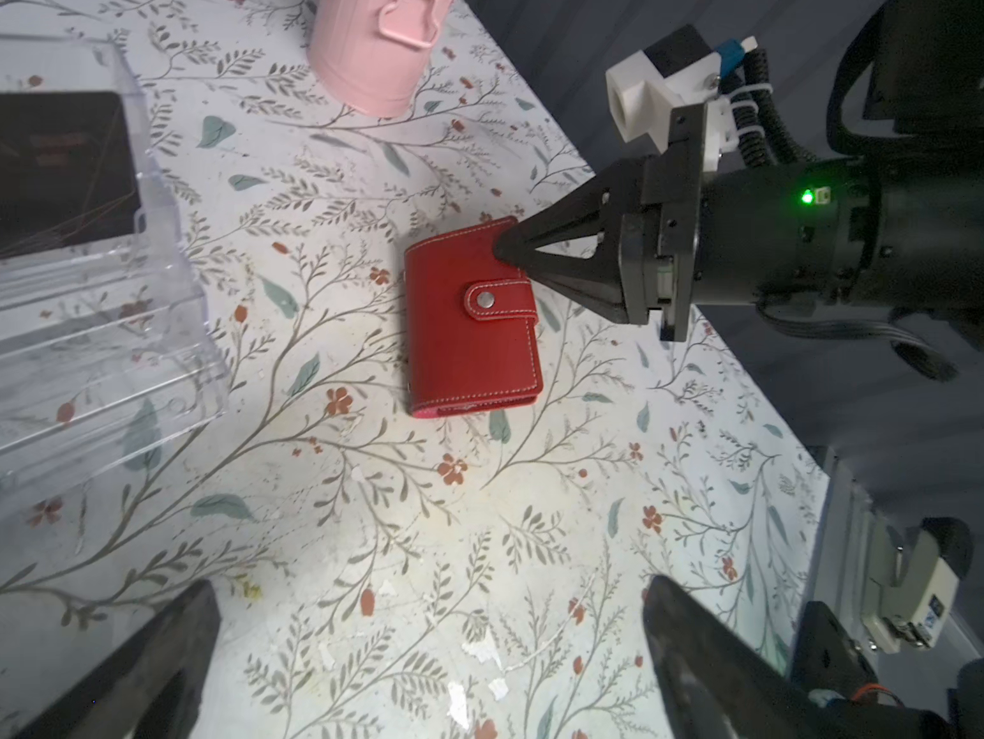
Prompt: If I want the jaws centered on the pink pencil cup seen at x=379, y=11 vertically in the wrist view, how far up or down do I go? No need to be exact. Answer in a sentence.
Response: I'd say 6 inches up.

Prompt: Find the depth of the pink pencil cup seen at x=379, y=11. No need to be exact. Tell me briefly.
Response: 11 inches or so.

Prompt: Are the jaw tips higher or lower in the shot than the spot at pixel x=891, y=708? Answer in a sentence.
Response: The jaw tips are higher in the shot.

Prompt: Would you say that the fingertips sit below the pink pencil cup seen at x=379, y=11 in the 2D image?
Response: Yes.

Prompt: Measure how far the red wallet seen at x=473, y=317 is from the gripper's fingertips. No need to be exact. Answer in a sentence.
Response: The fingertips are 7 inches from the red wallet seen at x=473, y=317.

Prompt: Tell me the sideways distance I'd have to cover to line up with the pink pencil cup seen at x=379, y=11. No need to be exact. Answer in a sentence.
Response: That's 1 inch left.

